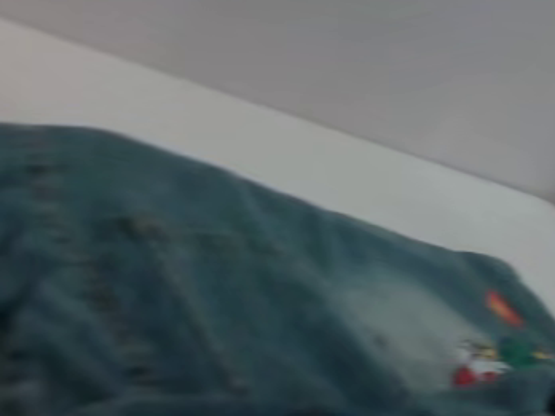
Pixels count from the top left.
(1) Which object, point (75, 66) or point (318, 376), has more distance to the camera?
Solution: Point (75, 66) lies farther out.
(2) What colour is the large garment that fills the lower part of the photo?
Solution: It is a dark, slightly greenish blue.
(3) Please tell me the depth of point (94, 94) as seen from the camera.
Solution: 49.7 cm or so.
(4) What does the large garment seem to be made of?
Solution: Denim fabric
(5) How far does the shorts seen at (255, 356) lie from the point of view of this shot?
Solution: The depth is 37.1 cm.
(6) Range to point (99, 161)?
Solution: It's roughly 39.5 cm from the lens.
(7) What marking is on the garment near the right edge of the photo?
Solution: A small colourful design
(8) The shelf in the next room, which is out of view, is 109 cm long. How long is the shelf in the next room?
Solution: 109 cm
